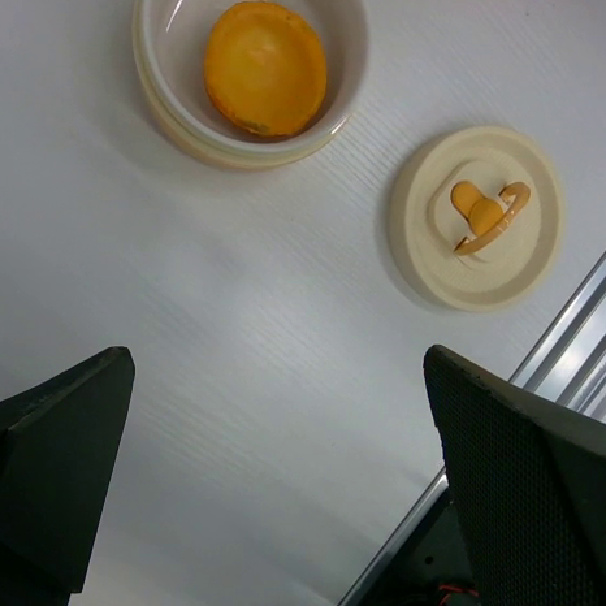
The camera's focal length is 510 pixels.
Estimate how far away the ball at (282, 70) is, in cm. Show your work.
Physical size ≈ 6.3 cm
Edge pixels: (203, 70), (327, 70)
Size in the image = 327 − 203 = 124 px
Distance = focal length × physical size / size in the image = 510 × 6.3 / 124 = 25.9 cm
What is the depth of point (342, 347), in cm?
31.7
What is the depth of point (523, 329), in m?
0.35
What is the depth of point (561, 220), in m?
0.32
